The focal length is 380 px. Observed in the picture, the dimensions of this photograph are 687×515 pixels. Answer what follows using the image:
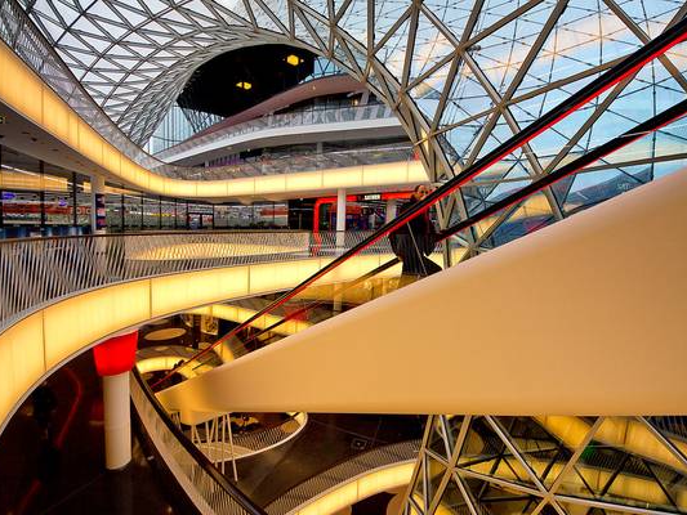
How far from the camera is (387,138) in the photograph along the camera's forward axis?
4006 centimetres

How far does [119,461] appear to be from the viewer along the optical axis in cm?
1276

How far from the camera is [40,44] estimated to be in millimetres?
11770

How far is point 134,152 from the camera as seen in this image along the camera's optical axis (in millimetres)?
26050

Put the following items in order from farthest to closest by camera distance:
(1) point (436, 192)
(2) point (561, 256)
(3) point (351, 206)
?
(3) point (351, 206)
(1) point (436, 192)
(2) point (561, 256)

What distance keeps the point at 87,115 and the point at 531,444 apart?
66.6 ft

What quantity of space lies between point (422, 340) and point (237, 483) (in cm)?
1935

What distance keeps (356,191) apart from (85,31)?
28143 millimetres

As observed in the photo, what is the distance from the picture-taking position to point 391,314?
2361 millimetres

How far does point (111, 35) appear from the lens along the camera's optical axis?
34.1 m

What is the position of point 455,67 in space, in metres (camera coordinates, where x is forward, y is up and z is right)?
(12.81, 6.45, 3.81)

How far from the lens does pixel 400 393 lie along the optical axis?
2354 mm

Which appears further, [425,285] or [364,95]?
[364,95]

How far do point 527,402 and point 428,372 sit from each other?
1.78ft

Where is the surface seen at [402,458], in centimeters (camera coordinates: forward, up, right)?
(1915, -1019, 301)

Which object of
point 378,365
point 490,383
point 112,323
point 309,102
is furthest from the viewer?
point 309,102

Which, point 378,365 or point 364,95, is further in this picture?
point 364,95

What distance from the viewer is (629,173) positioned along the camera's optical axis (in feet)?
25.9

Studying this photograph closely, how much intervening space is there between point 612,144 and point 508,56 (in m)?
10.5

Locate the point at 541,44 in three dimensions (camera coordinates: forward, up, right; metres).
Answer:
(9.98, 5.66, 5.28)

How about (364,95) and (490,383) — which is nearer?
(490,383)

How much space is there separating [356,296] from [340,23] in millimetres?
18541

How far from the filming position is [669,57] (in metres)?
7.83
